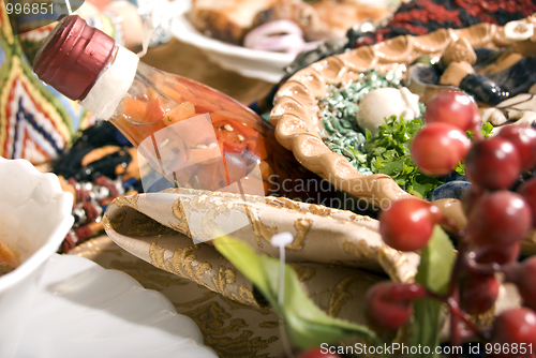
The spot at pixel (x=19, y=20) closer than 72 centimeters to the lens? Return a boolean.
True

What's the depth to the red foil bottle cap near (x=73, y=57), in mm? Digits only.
352

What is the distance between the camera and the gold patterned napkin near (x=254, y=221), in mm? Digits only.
319

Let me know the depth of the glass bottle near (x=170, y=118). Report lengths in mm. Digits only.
389

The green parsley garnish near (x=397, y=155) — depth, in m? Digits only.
0.393

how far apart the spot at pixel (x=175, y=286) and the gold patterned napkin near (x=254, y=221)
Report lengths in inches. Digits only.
3.9

